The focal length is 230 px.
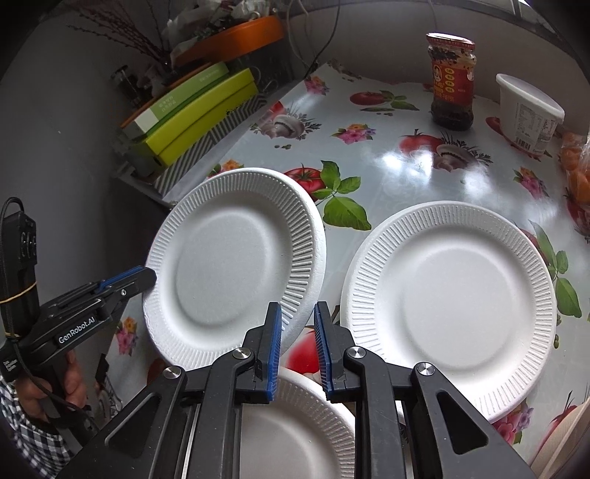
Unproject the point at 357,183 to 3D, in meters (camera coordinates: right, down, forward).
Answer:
(0.064, -0.069, 0.219)

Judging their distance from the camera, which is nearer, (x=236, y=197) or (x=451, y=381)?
(x=451, y=381)

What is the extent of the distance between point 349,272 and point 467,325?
99mm

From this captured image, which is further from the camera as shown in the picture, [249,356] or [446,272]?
[446,272]

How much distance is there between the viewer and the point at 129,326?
0.224 m

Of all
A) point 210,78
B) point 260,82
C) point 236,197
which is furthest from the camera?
point 260,82

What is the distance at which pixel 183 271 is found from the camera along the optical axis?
0.182 m

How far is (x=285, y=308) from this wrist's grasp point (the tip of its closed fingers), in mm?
7

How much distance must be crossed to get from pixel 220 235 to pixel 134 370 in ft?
0.655

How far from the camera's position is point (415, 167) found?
0.206 metres

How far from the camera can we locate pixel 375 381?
0.061 m

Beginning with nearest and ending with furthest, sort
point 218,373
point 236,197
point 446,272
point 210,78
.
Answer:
point 218,373 → point 446,272 → point 236,197 → point 210,78

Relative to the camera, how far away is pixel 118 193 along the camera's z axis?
0.735 m

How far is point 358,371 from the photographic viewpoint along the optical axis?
70 mm

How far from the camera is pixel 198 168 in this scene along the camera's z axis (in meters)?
0.374

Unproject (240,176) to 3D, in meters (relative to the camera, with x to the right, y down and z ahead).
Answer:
(-0.046, -0.064, 0.185)

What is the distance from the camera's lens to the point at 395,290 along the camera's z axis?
0.151 metres

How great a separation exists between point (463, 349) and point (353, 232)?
0.433ft

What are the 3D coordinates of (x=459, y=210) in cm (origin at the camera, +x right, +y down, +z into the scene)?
(13.9, -3.4, 15.3)

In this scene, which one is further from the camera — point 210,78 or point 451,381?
point 210,78

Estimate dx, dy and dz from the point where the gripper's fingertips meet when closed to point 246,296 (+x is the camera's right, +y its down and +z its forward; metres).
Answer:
(-0.035, -0.005, 0.023)

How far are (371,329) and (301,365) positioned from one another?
0.057m

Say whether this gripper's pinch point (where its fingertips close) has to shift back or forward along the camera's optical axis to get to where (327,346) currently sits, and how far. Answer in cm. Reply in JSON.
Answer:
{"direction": "back", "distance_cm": 4.7}

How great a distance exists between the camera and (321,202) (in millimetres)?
221

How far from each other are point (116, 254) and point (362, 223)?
1.045 m

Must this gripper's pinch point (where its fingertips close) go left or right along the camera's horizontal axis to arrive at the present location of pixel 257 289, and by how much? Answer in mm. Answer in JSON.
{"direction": "left", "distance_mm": 26}

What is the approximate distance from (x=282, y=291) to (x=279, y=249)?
32 mm
